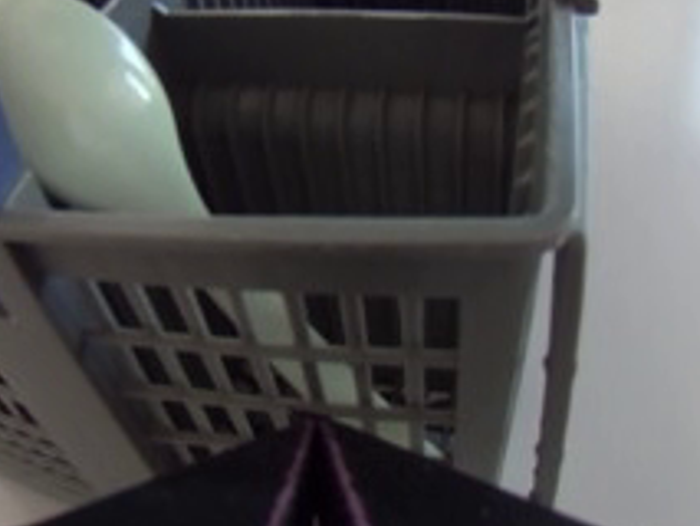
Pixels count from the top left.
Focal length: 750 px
From the look of it, pixel (x=632, y=517) is 16.7 cm from the camera.
From the viewpoint of this photo, pixel (x=90, y=442) is 12.8 cm away.
Checking pixel (x=116, y=159) against pixel (x=330, y=143), the one with less depth is pixel (x=116, y=159).
The distance from pixel (x=330, y=143) to pixel (x=14, y=488) is 12.8 cm.
